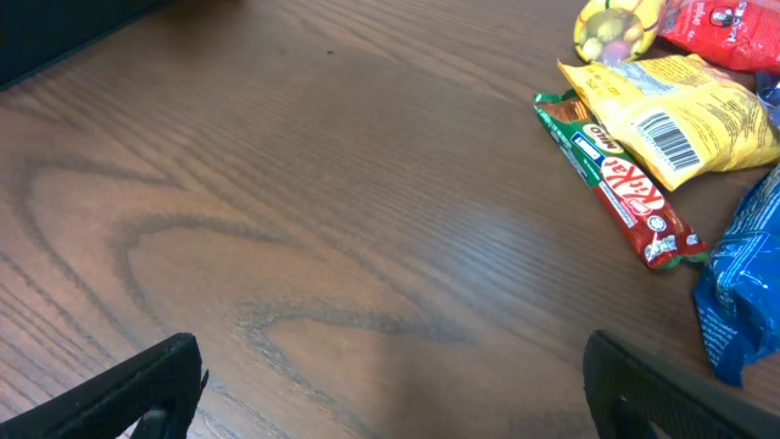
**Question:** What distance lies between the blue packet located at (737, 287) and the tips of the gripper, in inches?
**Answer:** From the end effector fingertips to the blue packet located at (737, 287) it is 6.8 inches.

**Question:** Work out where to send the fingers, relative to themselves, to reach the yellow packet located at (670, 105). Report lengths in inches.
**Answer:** Expressed in the hand's own frame, the displacement to the yellow packet located at (670, 105) is 6.5 inches to the right, 1.4 inches up and 6.5 inches forward.

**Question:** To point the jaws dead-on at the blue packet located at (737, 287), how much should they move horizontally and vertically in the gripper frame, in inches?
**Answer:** The sideways and vertical offset from the gripper's axis to the blue packet located at (737, 287) is 6.0 inches to the right and 1.1 inches down.

